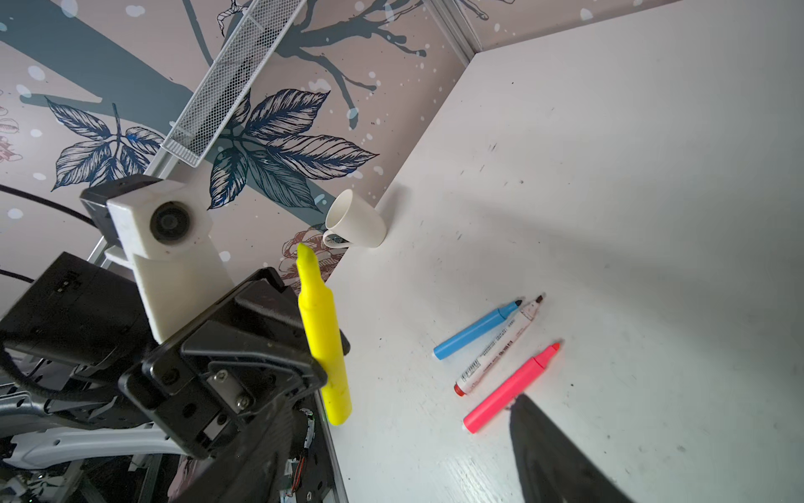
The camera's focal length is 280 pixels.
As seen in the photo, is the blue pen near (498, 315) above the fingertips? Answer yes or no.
yes
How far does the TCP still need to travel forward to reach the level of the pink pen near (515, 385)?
about 12.5 centimeters
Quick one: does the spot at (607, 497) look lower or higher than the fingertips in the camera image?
lower
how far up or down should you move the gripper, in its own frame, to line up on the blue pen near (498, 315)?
11.3 centimeters down
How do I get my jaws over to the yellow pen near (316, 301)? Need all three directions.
3.5 centimeters left, 1.7 centimeters up, 3.3 centimeters forward
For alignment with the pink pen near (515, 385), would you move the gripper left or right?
right
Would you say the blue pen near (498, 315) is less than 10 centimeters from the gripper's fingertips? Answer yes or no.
no
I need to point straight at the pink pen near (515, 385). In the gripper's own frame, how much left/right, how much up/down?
10.9 centimeters right, 14.1 centimeters down
